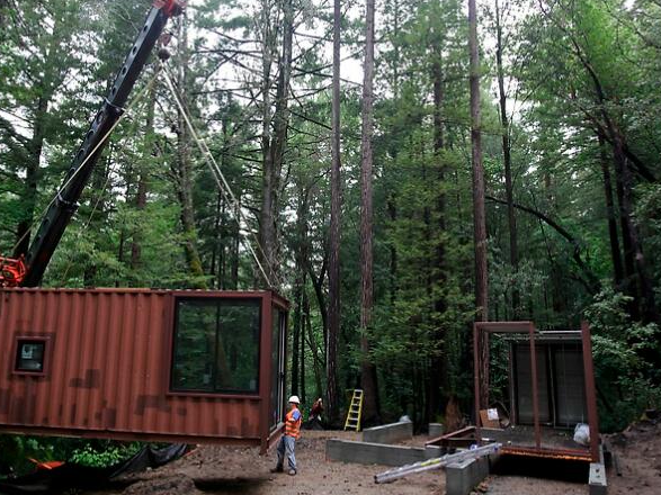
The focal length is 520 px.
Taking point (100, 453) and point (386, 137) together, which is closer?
point (100, 453)

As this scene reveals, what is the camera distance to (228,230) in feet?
75.3

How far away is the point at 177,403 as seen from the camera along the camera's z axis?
745cm

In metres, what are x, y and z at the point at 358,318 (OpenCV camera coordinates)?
(1.21, 3.12, 22.87)

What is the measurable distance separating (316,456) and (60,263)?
7.96 metres

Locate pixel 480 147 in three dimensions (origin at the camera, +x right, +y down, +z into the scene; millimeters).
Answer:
(4215, -2810, 15057)

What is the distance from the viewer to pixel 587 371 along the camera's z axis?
9.02 meters

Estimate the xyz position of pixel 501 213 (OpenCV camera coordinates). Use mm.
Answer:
(7484, -1499, 23380)

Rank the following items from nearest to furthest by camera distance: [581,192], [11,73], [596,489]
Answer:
[596,489]
[11,73]
[581,192]

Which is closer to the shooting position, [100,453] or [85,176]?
[85,176]

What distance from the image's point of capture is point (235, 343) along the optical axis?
759 centimetres

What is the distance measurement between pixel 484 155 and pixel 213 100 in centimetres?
1201

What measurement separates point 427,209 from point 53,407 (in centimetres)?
1265

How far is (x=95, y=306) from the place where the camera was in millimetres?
7800

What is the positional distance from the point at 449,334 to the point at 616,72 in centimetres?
972

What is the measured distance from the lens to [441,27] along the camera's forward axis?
1642 centimetres

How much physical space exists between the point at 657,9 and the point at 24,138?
18820 mm

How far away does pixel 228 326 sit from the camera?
296 inches

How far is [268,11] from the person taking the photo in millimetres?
16625

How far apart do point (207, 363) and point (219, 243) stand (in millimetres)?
15797

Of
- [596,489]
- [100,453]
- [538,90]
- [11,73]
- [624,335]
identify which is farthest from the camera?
[538,90]

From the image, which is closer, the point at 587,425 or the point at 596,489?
the point at 596,489

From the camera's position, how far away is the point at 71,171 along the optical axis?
8.37 meters
